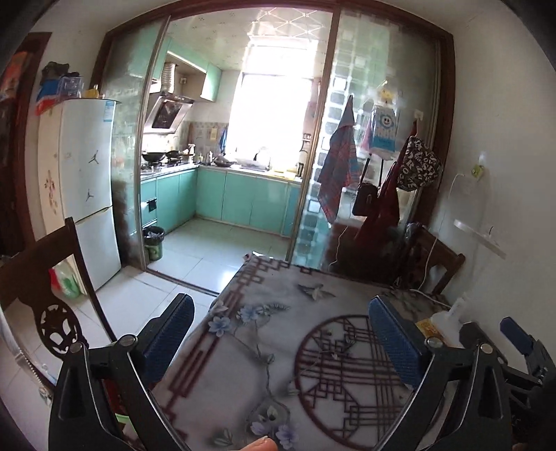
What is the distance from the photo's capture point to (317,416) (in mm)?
295

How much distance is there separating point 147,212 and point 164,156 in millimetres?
748

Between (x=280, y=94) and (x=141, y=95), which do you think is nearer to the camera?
(x=141, y=95)

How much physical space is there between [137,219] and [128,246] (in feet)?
1.11

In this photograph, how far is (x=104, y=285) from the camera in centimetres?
133.0

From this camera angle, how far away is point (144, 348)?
6.3 centimetres

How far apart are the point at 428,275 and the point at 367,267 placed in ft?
1.45

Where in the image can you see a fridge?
[86,187]

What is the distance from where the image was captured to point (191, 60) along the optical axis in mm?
1847

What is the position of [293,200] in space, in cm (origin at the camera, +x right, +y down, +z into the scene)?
(18.7, -42.3, 260.3)

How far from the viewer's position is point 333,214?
1.14 meters

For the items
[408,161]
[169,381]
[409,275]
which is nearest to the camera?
[169,381]

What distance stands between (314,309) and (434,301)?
0.56 m

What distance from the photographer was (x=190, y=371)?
344 mm

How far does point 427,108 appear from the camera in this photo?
866 mm

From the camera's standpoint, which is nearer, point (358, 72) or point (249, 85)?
point (358, 72)

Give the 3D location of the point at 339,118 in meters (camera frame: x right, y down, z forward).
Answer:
(0.329, -0.625, 1.001)

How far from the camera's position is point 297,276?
2.438ft
